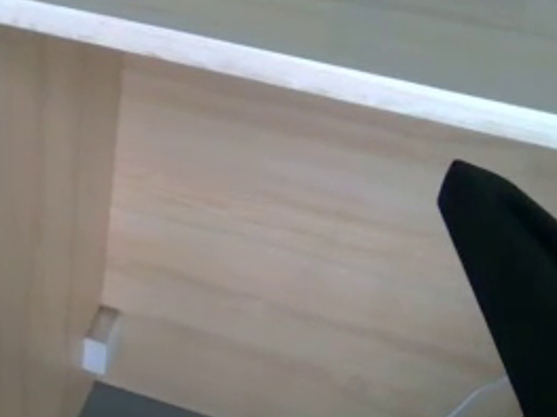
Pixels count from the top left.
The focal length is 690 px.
estimated 3D distance, the spot at pixel [378, 178] to the spot at pixel [34, 53]: 478 mm.
estimated 3D distance, the spot at pixel [115, 1] to the spot at pixel [522, 100]: 216 mm.
estimated 3D distance, the spot at pixel [238, 390] to the spot at pixel [367, 87]: 858 mm.
farther target (the spot at pixel [522, 100], the spot at pixel [378, 178]): The spot at pixel [378, 178].
farther from camera (the spot at pixel [115, 1] vs the spot at pixel [34, 53]): The spot at pixel [34, 53].
depth reading for the spot at pixel [310, 276]: 992 mm.
the spot at pixel [238, 390] or the spot at pixel [367, 87] farther away: The spot at pixel [238, 390].
